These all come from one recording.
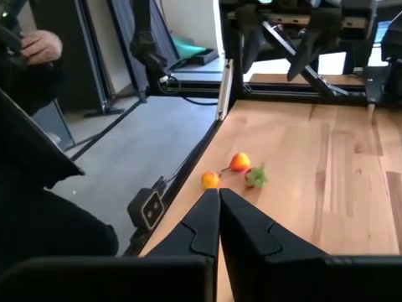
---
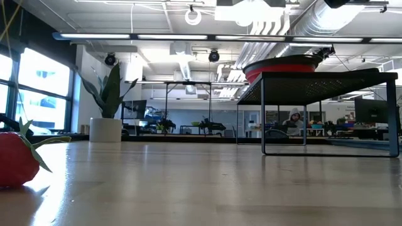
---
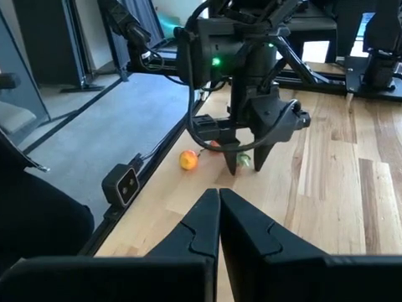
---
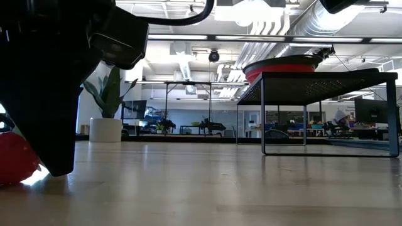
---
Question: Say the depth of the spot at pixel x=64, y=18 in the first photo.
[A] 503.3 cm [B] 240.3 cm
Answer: B

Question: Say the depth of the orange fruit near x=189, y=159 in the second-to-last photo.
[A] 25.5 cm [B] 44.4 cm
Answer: B

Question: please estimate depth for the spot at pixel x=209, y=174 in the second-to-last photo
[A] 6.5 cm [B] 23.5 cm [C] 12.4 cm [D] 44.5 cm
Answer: D

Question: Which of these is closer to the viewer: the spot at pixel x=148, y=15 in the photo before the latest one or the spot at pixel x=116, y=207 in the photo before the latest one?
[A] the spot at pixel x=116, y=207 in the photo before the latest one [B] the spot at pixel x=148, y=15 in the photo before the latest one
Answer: A

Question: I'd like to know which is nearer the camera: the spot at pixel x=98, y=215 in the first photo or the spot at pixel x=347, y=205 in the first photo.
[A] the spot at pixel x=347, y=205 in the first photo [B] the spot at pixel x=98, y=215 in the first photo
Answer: A

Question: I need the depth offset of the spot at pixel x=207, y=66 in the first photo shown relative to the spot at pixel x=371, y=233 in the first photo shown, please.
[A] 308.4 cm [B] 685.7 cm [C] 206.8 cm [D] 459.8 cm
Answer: A

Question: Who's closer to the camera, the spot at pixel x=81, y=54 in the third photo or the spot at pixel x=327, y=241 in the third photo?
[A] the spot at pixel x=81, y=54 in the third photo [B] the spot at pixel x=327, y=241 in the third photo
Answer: B

